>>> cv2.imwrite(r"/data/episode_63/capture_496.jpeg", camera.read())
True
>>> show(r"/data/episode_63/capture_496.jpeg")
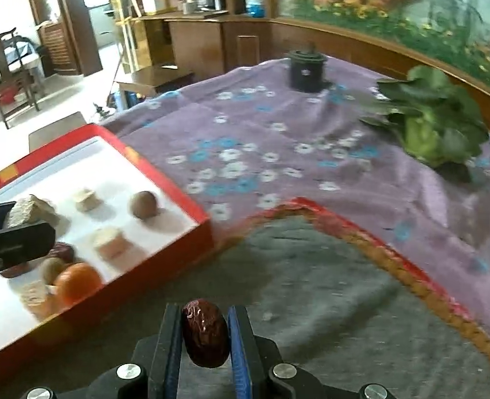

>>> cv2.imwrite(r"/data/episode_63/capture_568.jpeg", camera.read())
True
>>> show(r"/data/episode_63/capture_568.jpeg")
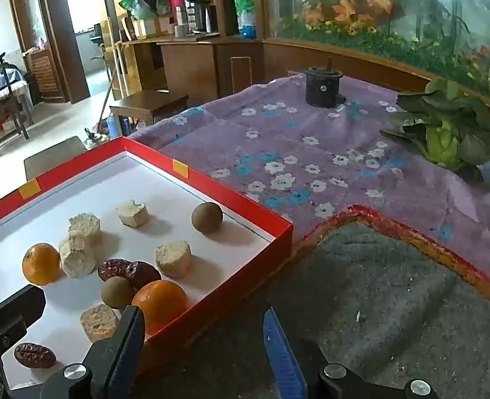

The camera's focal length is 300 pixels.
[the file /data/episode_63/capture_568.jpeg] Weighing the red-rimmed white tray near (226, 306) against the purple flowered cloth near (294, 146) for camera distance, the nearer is the red-rimmed white tray.
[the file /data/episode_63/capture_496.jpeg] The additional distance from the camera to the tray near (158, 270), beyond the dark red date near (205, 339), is 3.4 in.
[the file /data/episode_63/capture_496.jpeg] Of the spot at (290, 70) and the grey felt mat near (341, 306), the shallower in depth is the grey felt mat near (341, 306).
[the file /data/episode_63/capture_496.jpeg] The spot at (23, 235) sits 4.2 in from the camera.
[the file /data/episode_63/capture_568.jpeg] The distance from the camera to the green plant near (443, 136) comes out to 12.7 in.
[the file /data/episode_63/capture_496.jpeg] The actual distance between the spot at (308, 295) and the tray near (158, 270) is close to 4.1 in.
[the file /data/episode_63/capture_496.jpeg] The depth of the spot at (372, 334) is 6.8 in.
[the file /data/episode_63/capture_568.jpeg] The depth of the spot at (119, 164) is 13.3 in.
